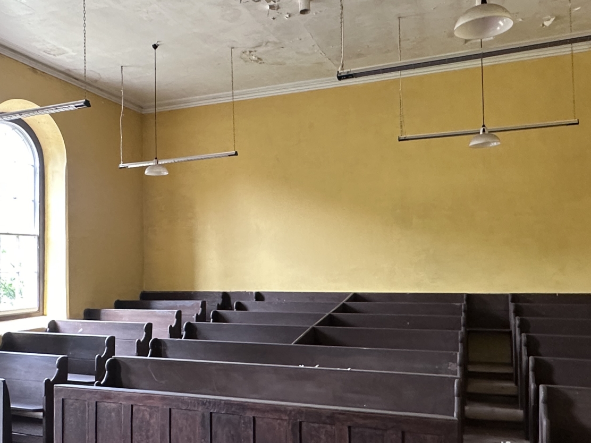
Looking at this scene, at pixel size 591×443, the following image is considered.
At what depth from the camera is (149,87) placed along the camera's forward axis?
284 inches

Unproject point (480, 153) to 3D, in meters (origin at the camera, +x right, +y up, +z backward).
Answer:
(2.06, 0.75, -6.74)

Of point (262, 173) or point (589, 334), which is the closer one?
point (589, 334)

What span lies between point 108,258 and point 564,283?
17.4ft

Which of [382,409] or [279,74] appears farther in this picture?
[279,74]

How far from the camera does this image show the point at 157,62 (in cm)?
633

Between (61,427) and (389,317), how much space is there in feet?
9.51

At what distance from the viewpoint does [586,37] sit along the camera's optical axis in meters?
3.17

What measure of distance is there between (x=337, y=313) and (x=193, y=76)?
3.45 m

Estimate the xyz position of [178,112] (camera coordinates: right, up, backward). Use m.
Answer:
(-1.64, 1.49, -7.97)

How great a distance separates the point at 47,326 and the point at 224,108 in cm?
363

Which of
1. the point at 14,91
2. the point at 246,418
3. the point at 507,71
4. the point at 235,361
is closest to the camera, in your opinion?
the point at 246,418

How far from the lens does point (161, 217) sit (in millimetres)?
7887

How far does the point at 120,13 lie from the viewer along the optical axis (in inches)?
199

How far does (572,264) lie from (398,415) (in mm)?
4460

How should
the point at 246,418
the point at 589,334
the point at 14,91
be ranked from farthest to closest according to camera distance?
the point at 14,91 → the point at 589,334 → the point at 246,418

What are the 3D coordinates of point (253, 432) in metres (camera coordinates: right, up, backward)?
(-0.23, -1.09, -2.91)

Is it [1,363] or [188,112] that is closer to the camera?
[1,363]

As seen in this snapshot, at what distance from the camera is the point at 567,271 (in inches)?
251

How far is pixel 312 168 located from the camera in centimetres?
732

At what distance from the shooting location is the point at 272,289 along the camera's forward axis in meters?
7.37

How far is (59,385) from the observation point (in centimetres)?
337

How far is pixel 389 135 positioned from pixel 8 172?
170 inches
